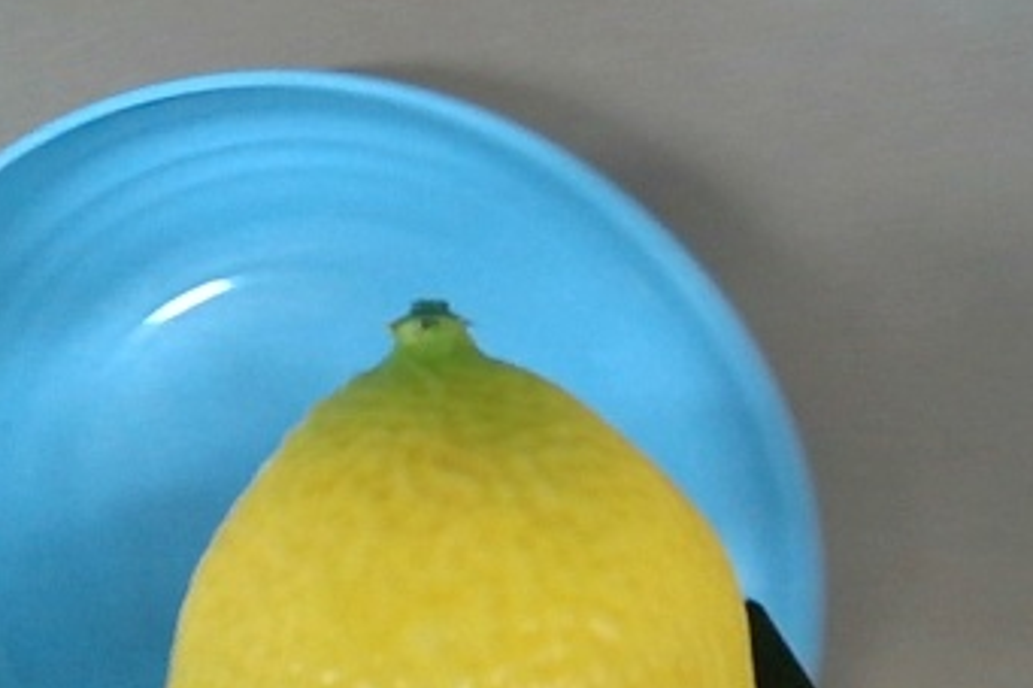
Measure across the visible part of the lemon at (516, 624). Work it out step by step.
Real size ≈ 6.0 cm
Endpoints: (180, 624), (746, 624)
Apparent size = 746 − 180 = 566 px
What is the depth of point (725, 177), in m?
0.238
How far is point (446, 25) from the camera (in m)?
0.238
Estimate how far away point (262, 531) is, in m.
0.120
